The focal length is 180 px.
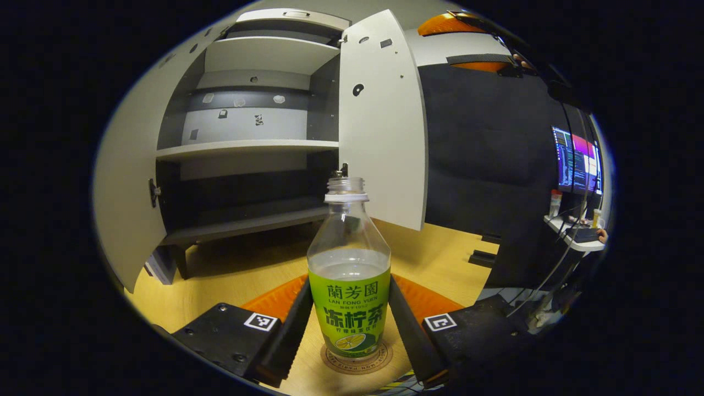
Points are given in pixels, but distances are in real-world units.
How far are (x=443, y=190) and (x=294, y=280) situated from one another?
1062mm

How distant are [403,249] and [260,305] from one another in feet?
1.550

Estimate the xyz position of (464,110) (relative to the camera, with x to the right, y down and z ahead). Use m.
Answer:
(0.830, -0.751, 0.925)

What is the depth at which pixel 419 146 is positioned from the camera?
26.4 cm

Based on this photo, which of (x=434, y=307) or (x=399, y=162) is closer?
(x=434, y=307)

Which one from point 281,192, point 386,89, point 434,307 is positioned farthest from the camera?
point 281,192

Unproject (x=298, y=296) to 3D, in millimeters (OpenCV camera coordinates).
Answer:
(-35, 74, 100)

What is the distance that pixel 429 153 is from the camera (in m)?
0.895

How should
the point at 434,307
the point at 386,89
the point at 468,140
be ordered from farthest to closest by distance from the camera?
the point at 468,140 > the point at 386,89 > the point at 434,307

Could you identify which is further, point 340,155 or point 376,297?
point 340,155

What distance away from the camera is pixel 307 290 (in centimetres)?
11.4

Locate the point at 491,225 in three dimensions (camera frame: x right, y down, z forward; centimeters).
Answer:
(108.9, 21.5, 103.4)

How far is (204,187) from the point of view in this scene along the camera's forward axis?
433mm

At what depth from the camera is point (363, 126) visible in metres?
0.360

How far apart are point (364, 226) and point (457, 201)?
3.795 feet

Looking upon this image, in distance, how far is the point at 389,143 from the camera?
31.3 centimetres

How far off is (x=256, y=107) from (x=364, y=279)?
2.260 ft

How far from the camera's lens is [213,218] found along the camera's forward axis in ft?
1.270

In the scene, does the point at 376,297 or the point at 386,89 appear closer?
the point at 376,297

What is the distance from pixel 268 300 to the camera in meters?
0.090

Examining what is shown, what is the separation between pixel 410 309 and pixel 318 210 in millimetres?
400

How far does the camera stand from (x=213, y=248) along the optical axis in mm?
464

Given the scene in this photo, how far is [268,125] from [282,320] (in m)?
0.666
